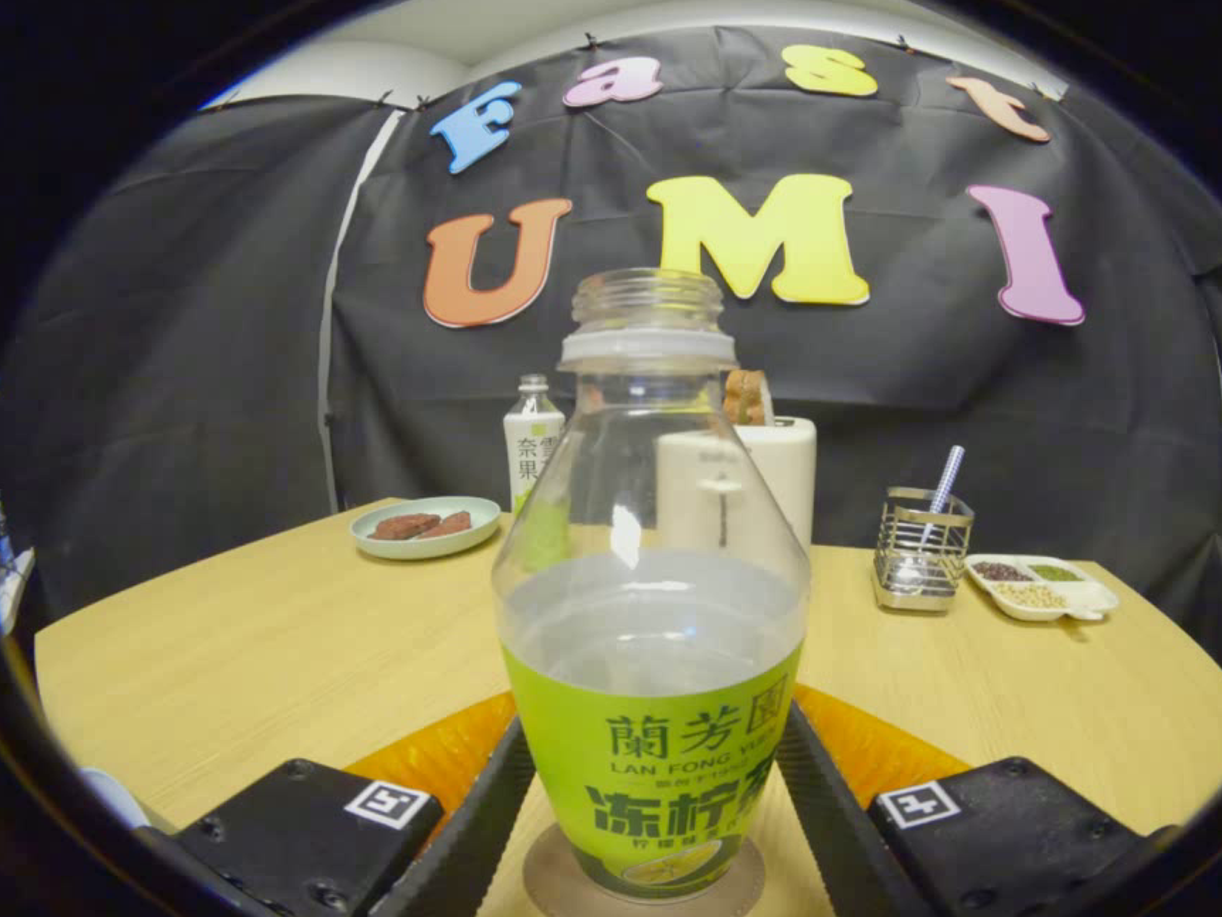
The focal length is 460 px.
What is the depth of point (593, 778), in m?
0.086
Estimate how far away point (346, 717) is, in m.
0.198
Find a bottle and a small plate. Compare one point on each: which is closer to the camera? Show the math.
Bottle: at (654, 560), depth ~ 8.5 cm
Small plate: at (440, 546), depth ~ 47.1 cm
Comparison: 8.5 < 47.1
Answer: bottle
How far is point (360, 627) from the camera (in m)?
0.311
